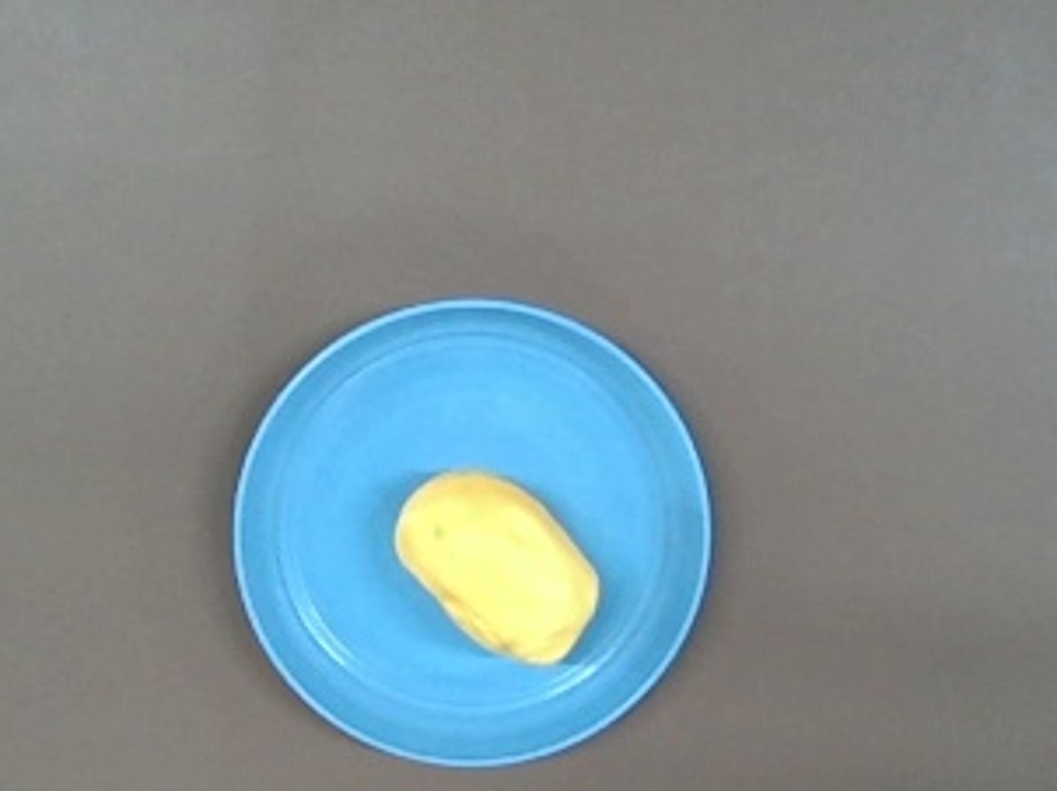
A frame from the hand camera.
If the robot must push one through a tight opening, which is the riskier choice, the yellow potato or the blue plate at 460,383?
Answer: The blue plate.
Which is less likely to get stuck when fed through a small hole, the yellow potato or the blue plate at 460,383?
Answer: The yellow potato.
